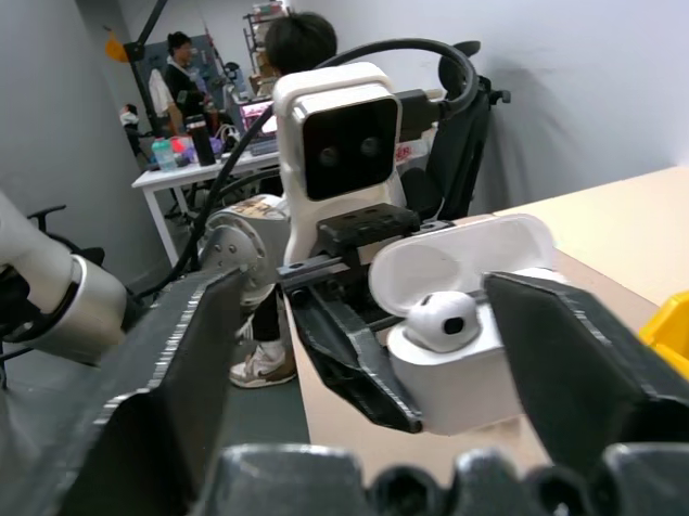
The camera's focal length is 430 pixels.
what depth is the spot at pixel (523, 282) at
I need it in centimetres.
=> 8.9
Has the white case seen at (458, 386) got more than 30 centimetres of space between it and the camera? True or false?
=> false
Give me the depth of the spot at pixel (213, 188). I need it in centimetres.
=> 26.9
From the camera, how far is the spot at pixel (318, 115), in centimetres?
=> 15.1
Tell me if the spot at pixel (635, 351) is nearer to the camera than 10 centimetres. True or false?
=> true
